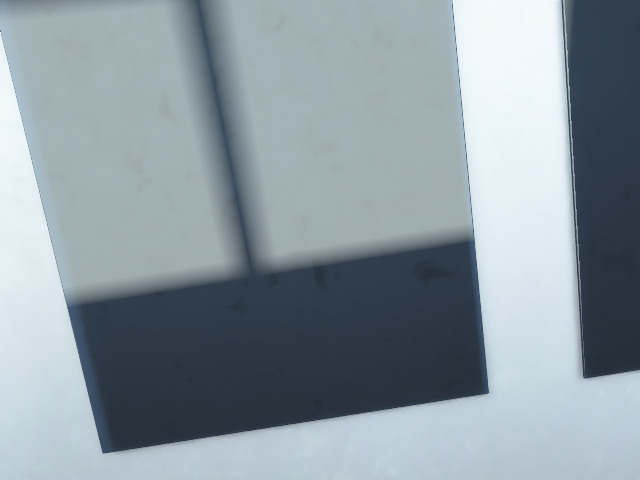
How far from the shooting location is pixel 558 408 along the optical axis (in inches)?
14.51

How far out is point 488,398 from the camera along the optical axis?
36.5 cm

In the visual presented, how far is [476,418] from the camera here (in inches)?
14.45

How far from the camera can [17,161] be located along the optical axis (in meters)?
0.32

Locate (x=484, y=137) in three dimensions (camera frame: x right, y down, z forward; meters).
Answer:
(0.159, -0.099, 0.333)

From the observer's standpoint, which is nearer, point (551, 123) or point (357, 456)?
point (551, 123)

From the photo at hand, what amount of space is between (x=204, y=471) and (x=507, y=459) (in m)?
0.33

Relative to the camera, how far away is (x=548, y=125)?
33.4 cm

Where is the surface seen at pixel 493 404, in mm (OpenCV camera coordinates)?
(184, 174, 366)

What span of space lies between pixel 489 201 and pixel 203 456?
1.289 ft

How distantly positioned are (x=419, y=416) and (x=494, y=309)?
0.450 feet

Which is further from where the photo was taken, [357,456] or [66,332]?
[357,456]

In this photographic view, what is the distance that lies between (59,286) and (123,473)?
20.7cm

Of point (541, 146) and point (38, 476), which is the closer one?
point (541, 146)

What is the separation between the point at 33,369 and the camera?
1.136ft

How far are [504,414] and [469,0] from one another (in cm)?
41.3

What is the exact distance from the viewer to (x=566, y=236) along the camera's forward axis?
1.138 ft

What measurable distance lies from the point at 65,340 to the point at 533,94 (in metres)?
0.52

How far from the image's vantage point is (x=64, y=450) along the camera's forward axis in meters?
0.36

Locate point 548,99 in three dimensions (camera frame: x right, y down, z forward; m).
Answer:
(0.219, -0.134, 0.331)

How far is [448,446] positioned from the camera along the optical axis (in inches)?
14.56
